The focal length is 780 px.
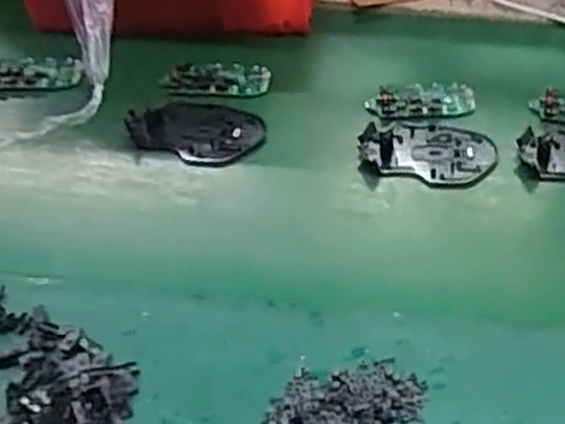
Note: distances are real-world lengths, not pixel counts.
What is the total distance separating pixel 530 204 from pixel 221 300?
0.849 feet

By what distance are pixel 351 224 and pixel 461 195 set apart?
3.82 inches

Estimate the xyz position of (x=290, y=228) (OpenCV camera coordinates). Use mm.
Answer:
(8, 13, 627)

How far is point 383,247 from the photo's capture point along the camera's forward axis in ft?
1.961

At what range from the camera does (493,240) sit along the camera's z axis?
1.955 ft

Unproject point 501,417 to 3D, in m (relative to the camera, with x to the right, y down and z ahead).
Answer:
(0.138, 0.131, 0.484)

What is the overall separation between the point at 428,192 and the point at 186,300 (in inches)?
8.33

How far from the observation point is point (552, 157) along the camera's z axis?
25.42 inches

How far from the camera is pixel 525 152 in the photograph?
650 millimetres

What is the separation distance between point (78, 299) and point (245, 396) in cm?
14.9

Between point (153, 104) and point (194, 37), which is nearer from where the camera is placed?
point (153, 104)

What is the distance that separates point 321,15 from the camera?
33.31 inches

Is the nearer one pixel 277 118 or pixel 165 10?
pixel 277 118

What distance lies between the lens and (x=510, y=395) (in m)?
0.495

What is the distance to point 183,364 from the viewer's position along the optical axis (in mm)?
533

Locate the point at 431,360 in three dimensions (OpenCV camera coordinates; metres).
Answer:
(0.101, 0.100, 0.522)

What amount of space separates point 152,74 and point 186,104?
0.167 feet

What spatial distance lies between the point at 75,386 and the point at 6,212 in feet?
0.684

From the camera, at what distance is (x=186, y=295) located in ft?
1.906

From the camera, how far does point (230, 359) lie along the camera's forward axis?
0.532 metres

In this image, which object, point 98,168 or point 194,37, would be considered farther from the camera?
point 194,37
